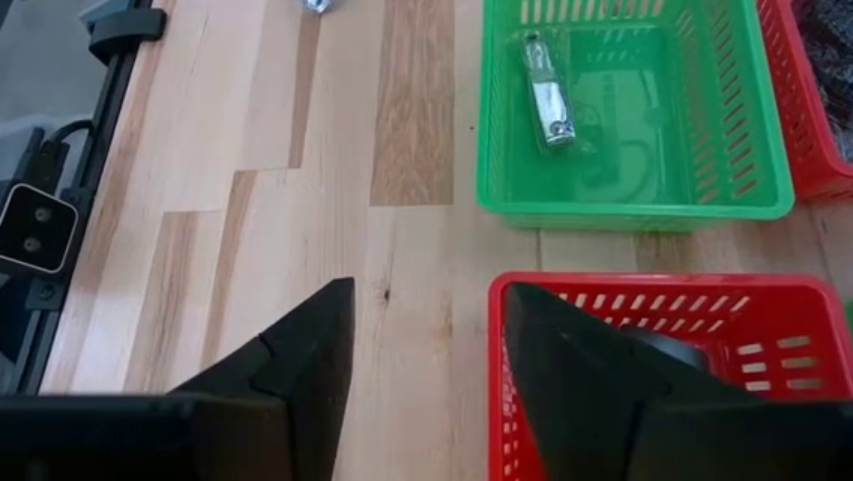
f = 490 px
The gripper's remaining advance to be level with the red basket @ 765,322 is 0.060m.
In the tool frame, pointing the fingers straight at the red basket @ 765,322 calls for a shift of 0.134m right and 0.047m down.
